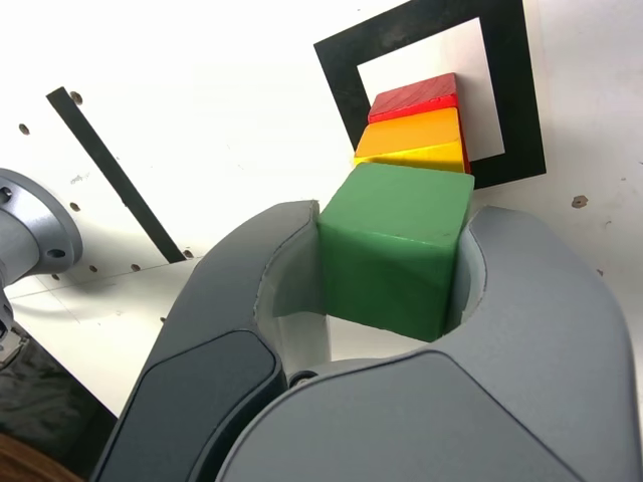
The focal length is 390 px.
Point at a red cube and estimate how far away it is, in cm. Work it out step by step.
Position in the image: (418, 98)
Edge pixels: (372, 105), (457, 89)
Apparent size = √((457 − 372)² + (105 − 89)²) = 86 px
True size ≈ 4.1 cm
Distance from the camera = focal length × true size ÷ apparent size = 390 × 4.1 ÷ 86 = 18.6 cm
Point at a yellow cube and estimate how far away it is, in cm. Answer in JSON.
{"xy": [418, 139], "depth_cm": 14.6}
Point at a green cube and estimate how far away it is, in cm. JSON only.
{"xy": [398, 247], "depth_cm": 10.4}
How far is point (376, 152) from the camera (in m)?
0.148
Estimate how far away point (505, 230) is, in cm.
9.2
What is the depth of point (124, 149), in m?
0.278
